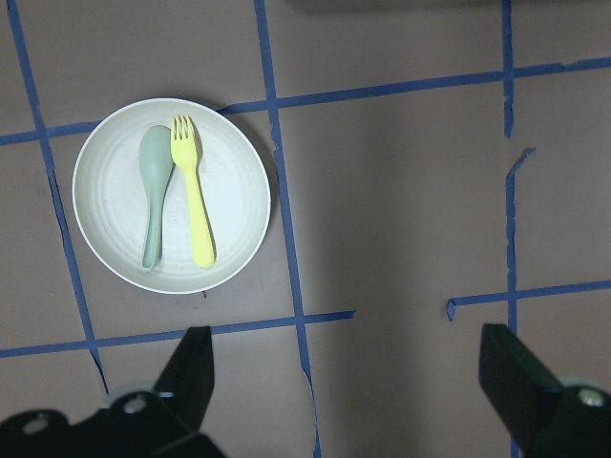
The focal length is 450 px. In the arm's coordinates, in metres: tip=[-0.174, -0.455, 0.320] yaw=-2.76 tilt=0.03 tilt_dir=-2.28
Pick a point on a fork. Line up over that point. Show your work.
Fork: pixel (183, 131)
Spot straight below the gripper: (323, 206)
Gap right in the picture ~ -0.138 m
Gap up in the picture ~ 0.080 m
Picture right, in the arm's axes = (cos(yaw), sin(yaw)) = (cos(-2.76), sin(-2.76)) = (-0.928, -0.372)
Picture up, in the arm's axes = (-sin(yaw), cos(yaw)) = (0.372, -0.928)
Move = gap right * picture right + gap up * picture up = -0.138 * (-0.928, -0.372) + 0.080 * (0.372, -0.928) = (0.158, -0.023) m
Goal = tip + move = (-0.174, -0.455) + (0.158, -0.023) = (-0.016, -0.478) m
Distance to move = sqrt(0.158**2 + (-0.023)**2) = 0.160 m
Lined up before moving (within 0.02 m)? 0.160 >= 0.02, so no
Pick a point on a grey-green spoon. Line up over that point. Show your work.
Grey-green spoon: pixel (156, 161)
Spot straight below the gripper: (323, 206)
Gap right in the picture ~ -0.169 m
Gap up in the picture ~ 0.051 m
Picture right, in the arm's axes = (cos(yaw), sin(yaw)) = (cos(-2.76), sin(-2.76)) = (-0.928, -0.372)
Picture up, in the arm's axes = (-sin(yaw), cos(yaw)) = (0.372, -0.928)
Move = gap right * picture right + gap up * picture up = -0.169 * (-0.928, -0.372) + 0.051 * (0.372, -0.928) = (0.176, 0.016) m
Goal = tip + move = (-0.174, -0.455) + (0.176, 0.016) = (0.002, -0.439) m
Distance to move = sqrt(0.176**2 + 0.016**2) = 0.177 m
Lined up before moving (within 0.02 m)? 0.177 >= 0.02, so no
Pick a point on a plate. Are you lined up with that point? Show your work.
Plate: pixel (109, 197)
Spot straight below the gripper: (323, 206)
Gap right in the picture ~ -0.225 m
Gap up in the picture ~ 0.013 m
Picture right, in the arm's axes = (cos(yaw), sin(yaw)) = (cos(-2.76), sin(-2.76)) = (-0.928, -0.372)
Picture up, in the arm's axes = (-sin(yaw), cos(yaw)) = (0.372, -0.928)
Move = gap right * picture right + gap up * picture up = -0.225 * (-0.928, -0.372) + 0.013 * (0.372, -0.928) = (0.214, 0.072) m
Goal = tip + move = (-0.174, -0.455) + (0.214, 0.072) = (0.040, -0.383) m
Distance to move = sqrt(0.214**2 + 0.072**2) = 0.226 m
Lined up (within 0.02 m)? 0.226 >= 0.02, so no
